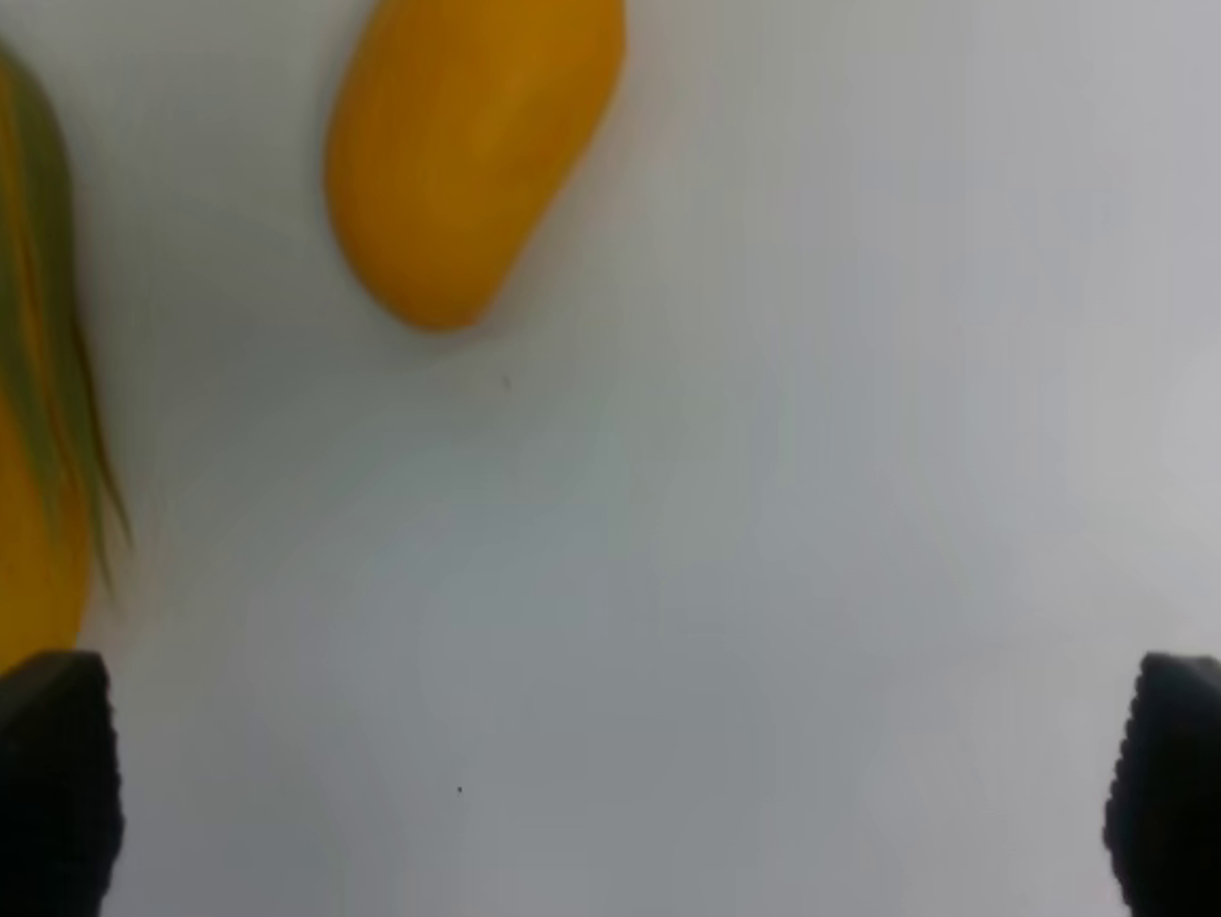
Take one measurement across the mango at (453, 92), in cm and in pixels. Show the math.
Physical size ≈ 6.7 cm
Endpoints: (357, 44), (580, 156)
Apparent size = sqrt((580 - 357)^2 + (156 - 44)^2) = 250 px
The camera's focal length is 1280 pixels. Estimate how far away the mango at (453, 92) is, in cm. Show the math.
Depth = focal length * physical size / apparent size = 1280 * 6.7 / 250 = 34.3 cm
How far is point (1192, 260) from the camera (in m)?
0.354
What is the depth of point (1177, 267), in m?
0.354
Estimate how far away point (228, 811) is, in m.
0.404
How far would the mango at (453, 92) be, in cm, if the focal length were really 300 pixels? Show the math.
Depth = focal length * physical size / apparent size = 300 * 6.7 / 250 = 8.0 cm
